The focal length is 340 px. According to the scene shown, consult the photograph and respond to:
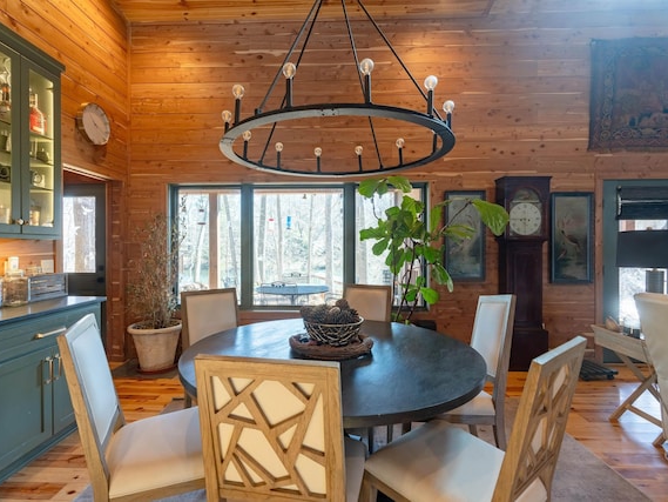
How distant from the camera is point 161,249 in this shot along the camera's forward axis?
3.62m

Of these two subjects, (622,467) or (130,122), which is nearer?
(622,467)

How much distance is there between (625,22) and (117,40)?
5758 mm

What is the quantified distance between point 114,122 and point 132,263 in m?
1.57

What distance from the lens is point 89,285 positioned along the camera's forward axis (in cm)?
383

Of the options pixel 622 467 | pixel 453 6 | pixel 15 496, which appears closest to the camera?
pixel 15 496

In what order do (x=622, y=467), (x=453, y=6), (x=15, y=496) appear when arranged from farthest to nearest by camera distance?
(x=453, y=6) → (x=622, y=467) → (x=15, y=496)

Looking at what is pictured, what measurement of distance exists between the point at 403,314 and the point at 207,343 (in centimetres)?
270

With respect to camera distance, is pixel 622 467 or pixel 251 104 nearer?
pixel 622 467

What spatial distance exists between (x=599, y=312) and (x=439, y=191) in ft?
7.47

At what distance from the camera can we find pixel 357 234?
423cm

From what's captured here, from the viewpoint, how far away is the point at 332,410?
94cm

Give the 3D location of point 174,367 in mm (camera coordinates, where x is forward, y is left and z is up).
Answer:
(3664, 1732, -1257)

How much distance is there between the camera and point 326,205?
13.9 feet

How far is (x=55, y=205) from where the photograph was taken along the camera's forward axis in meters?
2.59

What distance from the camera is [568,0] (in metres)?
4.01

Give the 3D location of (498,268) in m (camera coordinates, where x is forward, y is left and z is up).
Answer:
(4.05, -1.89, -0.20)

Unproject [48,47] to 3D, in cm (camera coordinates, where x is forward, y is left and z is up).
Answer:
(284, 243, 173)

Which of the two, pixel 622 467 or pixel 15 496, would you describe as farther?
pixel 622 467

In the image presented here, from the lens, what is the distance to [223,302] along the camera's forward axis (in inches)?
100

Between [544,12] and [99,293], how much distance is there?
6.01m

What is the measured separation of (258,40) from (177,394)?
3898mm

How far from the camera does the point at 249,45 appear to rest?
157 inches
